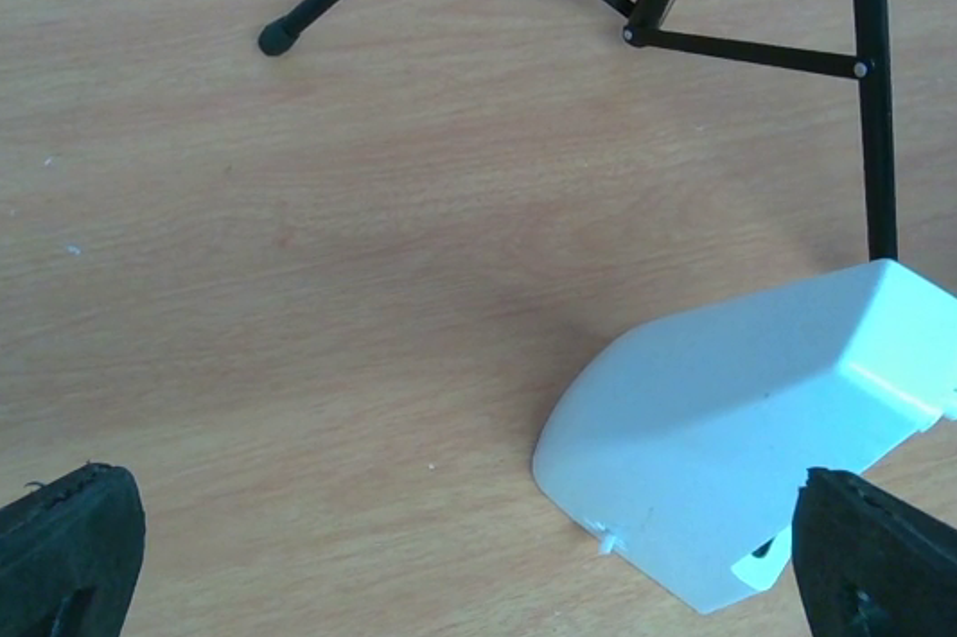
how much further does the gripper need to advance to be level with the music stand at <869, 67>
0.248 m forward.
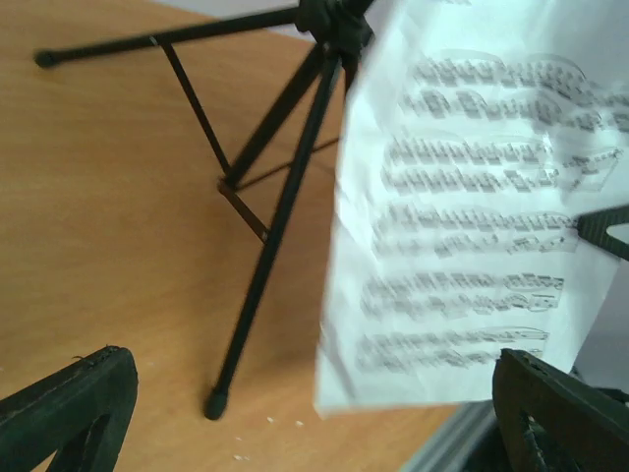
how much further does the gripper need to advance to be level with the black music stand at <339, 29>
0.233 m forward.
